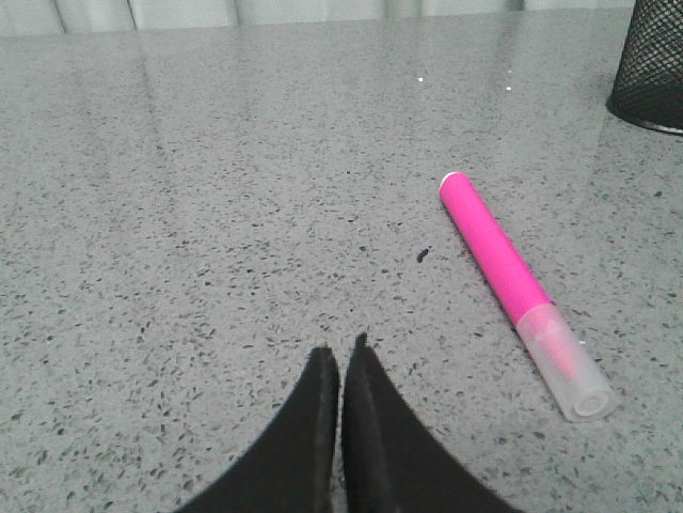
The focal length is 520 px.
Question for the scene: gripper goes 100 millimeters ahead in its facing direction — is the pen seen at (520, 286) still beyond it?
no

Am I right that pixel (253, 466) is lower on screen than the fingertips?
yes

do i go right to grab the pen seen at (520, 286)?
yes

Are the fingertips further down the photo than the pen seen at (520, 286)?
yes

